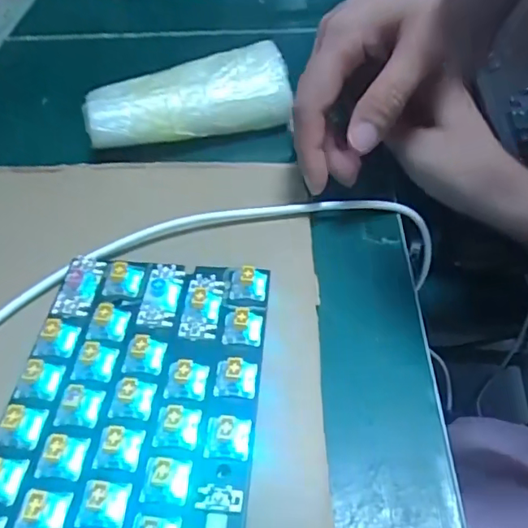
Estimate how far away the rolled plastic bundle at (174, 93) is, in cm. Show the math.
Opposite edges: (85, 125), (289, 79)
Physical size ≈ 13.6 cm
Apparent size = √((289 - 85)² + (125 - 79)²) = 209 px
Focal length ≈ 520 px
Depth = focal length × physical size / apparent size = 520 × 13.6 / 209 = 33.8 cm
